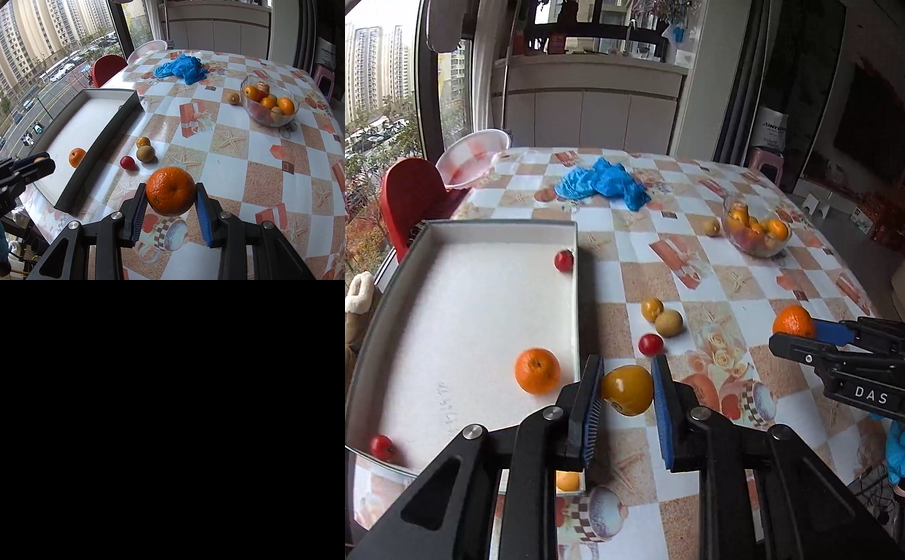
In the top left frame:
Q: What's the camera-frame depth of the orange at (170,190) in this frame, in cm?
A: 9.4 cm
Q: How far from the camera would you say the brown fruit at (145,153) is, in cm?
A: 21.1 cm
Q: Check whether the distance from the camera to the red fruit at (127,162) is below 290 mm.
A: Yes
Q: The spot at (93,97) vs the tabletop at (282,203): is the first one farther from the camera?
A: Yes
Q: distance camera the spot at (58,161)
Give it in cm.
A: 24.8 cm
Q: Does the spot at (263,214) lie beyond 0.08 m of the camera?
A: Yes
